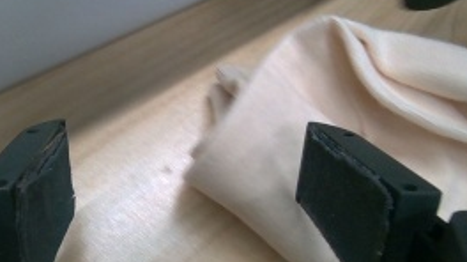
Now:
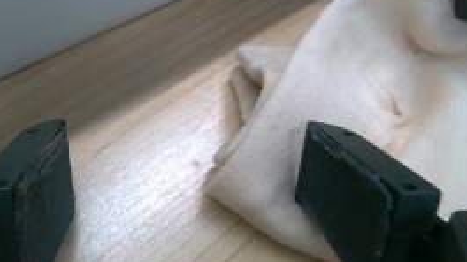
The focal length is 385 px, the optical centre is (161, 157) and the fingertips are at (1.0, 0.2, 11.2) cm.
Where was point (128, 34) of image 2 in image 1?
[112, 52]
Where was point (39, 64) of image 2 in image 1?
[31, 81]
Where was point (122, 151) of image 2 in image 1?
[103, 159]
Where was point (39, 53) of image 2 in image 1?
[31, 70]
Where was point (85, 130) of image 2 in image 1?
[71, 139]
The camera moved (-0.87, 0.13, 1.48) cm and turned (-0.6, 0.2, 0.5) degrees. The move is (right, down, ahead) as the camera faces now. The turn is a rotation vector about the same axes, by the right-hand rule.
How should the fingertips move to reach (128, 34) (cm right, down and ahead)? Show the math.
Same point in image 1: (112, 52)
Lens distortion: small
Without the rotation = (112, 52) rotated by (0.6, -0.2, -0.5) degrees = (110, 48)
Disparity in x = 110 − 128 = -18 px
Pixels from centre = 110 − 161 = -51 px
Depth = (focal length × move right − pixels from centre × move ahead) ÷ disparity = (385 × (-0.87) − (-51) × 1.48) ÷ (-18) = (-334.95 − (-75.48)) ÷ (-18) = -259.47 ÷ (-18) = 14.4 cm
Right of the camera = (x − centre x) × depth ÷ focal length = (128 − 161) × 14.4 ÷ 385 = -1.2 cm
Down from the camera = (y − centre y) × depth ÷ focal length = (34 − 157) × 14.4 ÷ 385 = -4.6 cm
From the fingertips = (right, down, depth) − fingertips = (-1.2, -4.6, 14.4) − (1.0, 0.2, 11.2) = (-2.2, -4.8, 3.2) cm
Is that point where the fingertips would close? no
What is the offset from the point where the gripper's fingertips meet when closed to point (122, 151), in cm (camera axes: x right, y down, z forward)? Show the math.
Same point in image 1: (103, 159)
Lens distortion: small
Without the rotation = (103, 159) rotated by (0.6, -0.2, -0.5) degrees = (102, 155)
Disparity in x = 102 − 122 = -20 px
Pixels from centre = 102 − 161 = -59 px
Depth = (focal length × move right − pixels from centre × move ahead) ÷ disparity = (385 × (-0.87) − (-59) × 1.48) ÷ (-20) = (-334.95 − (-87.32)) ÷ (-20) = -247.63 ÷ (-20) = 12.4 cm
Right of the camera = (x − centre x) × depth ÷ focal length = (122 − 161) × 12.4 ÷ 385 = -1.3 cm
Down from the camera = (y − centre y) × depth ÷ focal length = (151 − 157) × 12.4 ÷ 385 = -0.2 cm
From the fingertips = (right, down, depth) − fingertips = (-1.3, -0.2, 12.4) − (1.0, 0.2, 11.2) = (-2.3, -0.4, 1.2) cm
Is that point where the fingertips would close? maybe
